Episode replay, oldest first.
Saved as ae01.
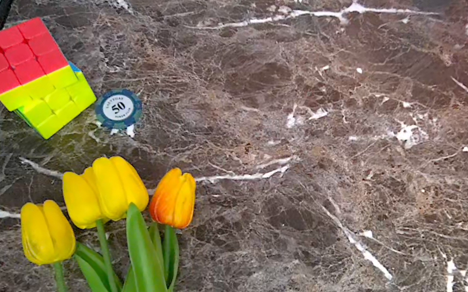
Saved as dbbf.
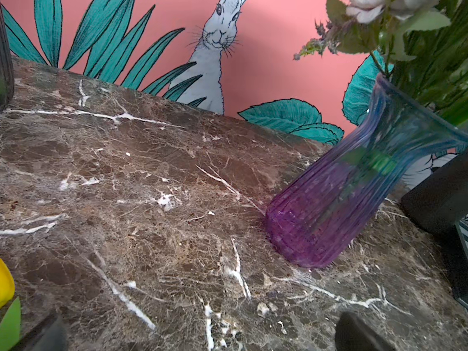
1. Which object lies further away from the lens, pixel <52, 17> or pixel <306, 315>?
pixel <52, 17>
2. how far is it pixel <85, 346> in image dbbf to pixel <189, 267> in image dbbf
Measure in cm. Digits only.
11.8
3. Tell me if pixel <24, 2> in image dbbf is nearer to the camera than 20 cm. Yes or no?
no
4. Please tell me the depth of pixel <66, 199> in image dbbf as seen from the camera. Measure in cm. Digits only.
27.2
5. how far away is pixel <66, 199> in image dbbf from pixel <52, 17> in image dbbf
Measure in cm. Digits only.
30.4
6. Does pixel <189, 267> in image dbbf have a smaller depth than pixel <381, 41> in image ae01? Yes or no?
yes
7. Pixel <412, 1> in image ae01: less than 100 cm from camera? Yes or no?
yes
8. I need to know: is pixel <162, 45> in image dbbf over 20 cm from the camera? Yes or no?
yes
